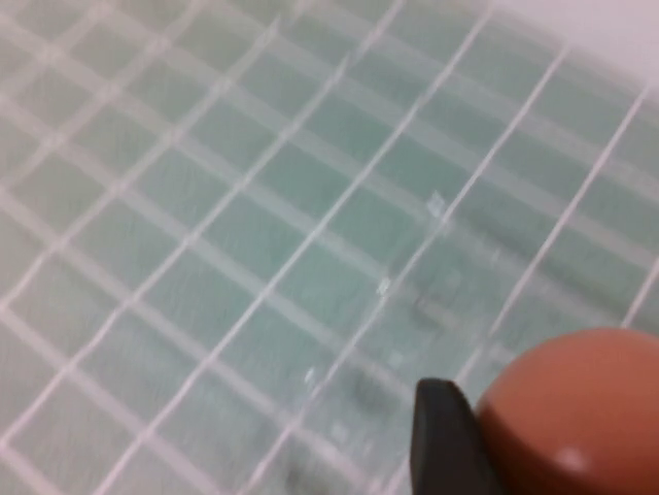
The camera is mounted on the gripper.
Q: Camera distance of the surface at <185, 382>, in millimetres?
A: 278 mm.
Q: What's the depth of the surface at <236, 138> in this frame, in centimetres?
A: 33.6 cm.
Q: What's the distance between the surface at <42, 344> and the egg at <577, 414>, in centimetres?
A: 25.5 cm.
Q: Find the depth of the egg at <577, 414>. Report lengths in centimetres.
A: 9.4 cm.
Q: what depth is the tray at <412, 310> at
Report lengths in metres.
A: 0.291 m.
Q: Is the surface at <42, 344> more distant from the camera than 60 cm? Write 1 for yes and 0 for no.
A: 0
